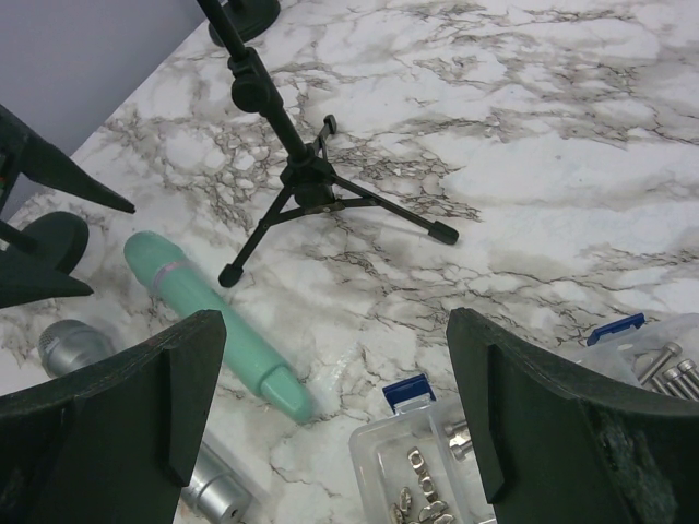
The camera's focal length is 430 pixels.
Input: If I'm looking through this camera, how far away is the spot at [402, 15] (mm)? Leave out the unit.
Output: 501
Input: What's the camera's distance to the spot at [330, 430] (mm)? Leave out the unit.
Output: 285
Input: From the camera, how far is the spot at [565, 76] (mm)? Leave out the unit.
Output: 375
Input: Checking: how far is the spot at [293, 33] from the spot at [565, 76] (mm)? Leave out the unit.
Output: 350
